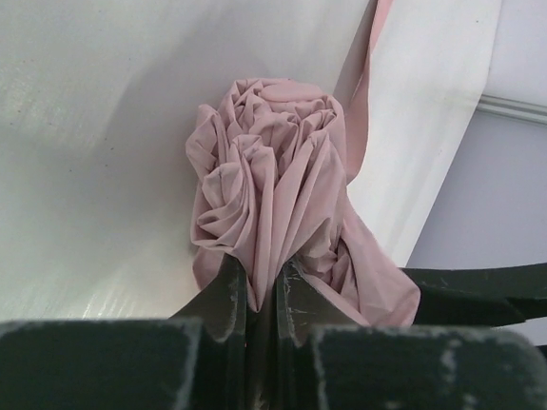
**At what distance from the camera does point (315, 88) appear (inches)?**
6.0

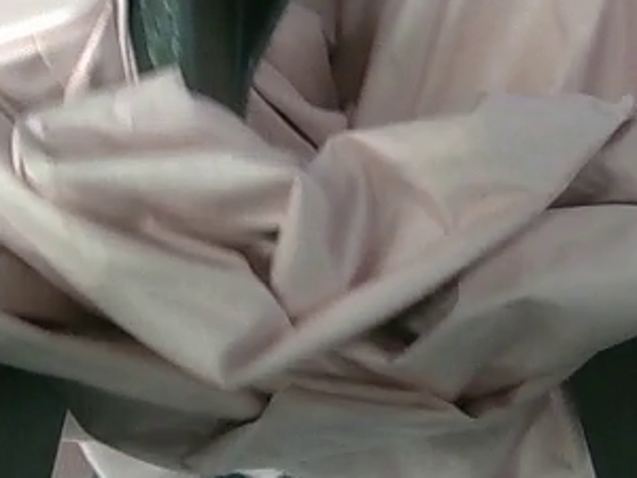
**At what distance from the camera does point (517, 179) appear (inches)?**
4.5

